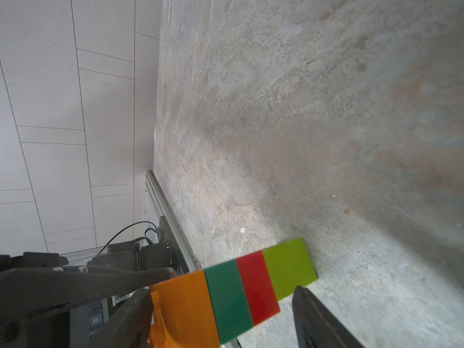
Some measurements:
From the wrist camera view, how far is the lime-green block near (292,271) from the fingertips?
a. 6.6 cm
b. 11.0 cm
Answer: a. 6.6 cm
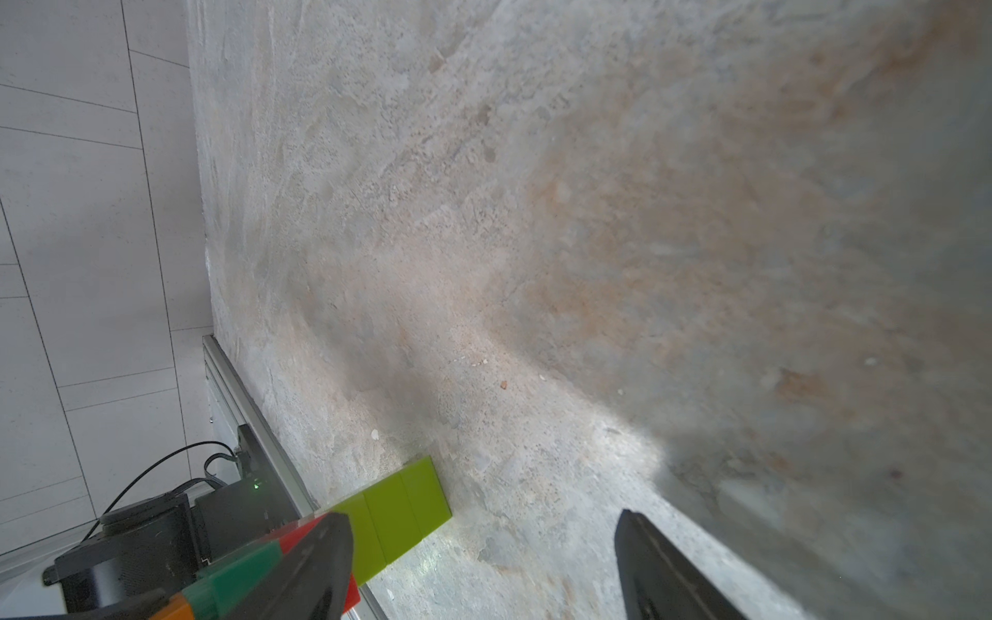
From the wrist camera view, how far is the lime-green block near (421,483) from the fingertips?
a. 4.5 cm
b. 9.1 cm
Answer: b. 9.1 cm
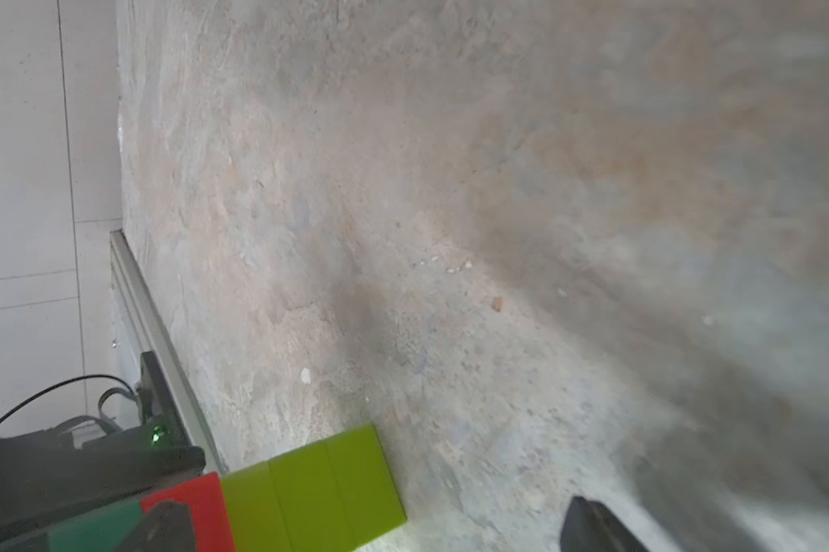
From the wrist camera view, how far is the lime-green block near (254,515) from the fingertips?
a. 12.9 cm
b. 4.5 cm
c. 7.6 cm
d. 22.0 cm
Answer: c. 7.6 cm
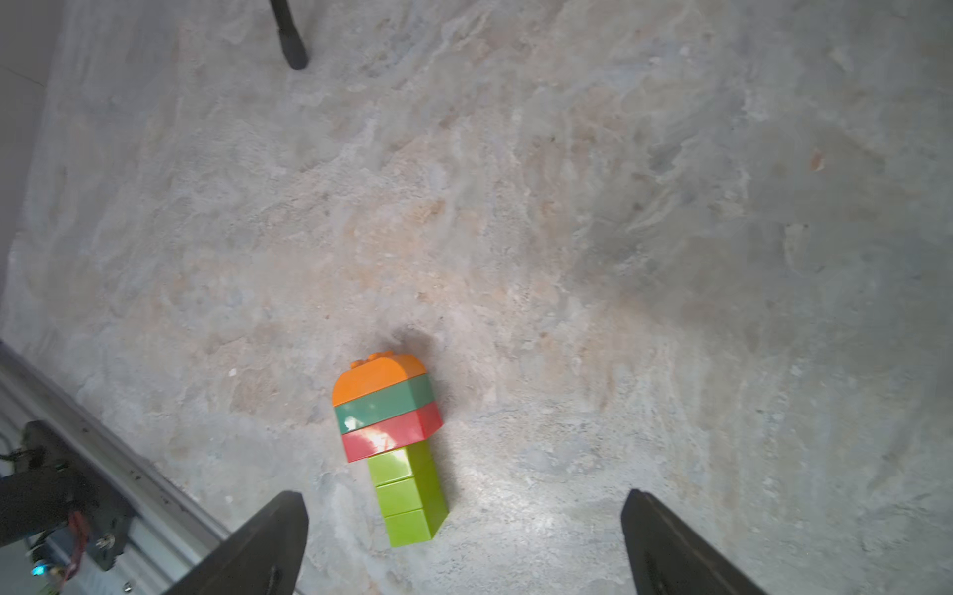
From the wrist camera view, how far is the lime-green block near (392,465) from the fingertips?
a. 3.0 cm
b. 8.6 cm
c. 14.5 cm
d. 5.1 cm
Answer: c. 14.5 cm
